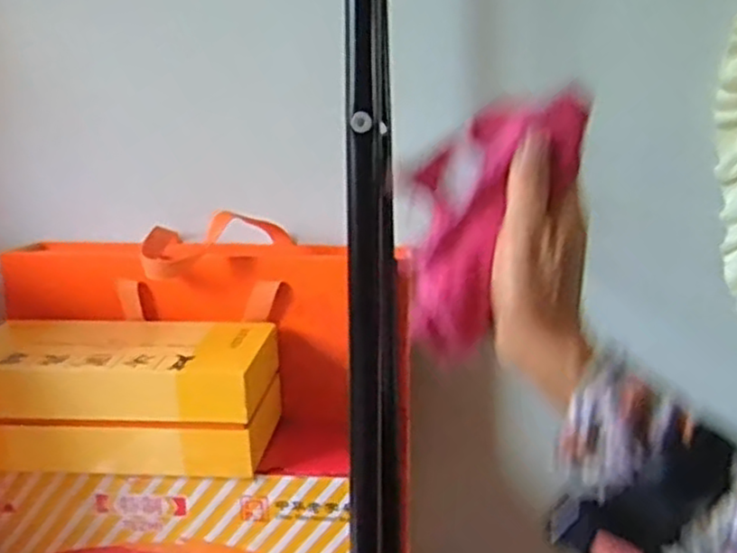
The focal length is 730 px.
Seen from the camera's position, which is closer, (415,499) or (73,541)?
(73,541)

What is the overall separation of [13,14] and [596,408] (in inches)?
31.06

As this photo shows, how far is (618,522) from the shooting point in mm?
358

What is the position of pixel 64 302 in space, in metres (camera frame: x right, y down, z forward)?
(-0.311, 0.026, 0.756)

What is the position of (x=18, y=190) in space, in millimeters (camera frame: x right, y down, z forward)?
(-416, -103, 880)

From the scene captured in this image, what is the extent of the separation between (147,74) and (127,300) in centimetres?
26.8

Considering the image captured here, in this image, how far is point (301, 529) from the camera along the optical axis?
659mm

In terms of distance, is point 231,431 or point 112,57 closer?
point 231,431

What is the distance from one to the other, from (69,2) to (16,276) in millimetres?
311

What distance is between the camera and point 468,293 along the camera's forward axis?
397 mm

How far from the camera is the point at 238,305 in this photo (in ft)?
2.474

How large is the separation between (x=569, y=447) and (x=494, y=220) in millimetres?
124

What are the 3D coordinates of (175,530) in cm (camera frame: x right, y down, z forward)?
(-17.8, 23.4, 67.7)

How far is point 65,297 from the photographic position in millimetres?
756

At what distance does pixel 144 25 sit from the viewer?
2.682 ft

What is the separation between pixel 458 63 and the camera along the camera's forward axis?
0.782 metres

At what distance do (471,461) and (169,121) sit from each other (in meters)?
0.527

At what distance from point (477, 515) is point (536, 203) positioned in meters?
0.584

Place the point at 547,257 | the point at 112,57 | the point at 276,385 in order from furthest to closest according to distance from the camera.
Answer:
the point at 112,57
the point at 276,385
the point at 547,257

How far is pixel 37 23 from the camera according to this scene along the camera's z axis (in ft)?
2.729

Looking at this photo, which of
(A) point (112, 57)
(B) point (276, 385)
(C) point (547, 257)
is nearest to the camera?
(C) point (547, 257)

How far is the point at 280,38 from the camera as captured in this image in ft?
2.567
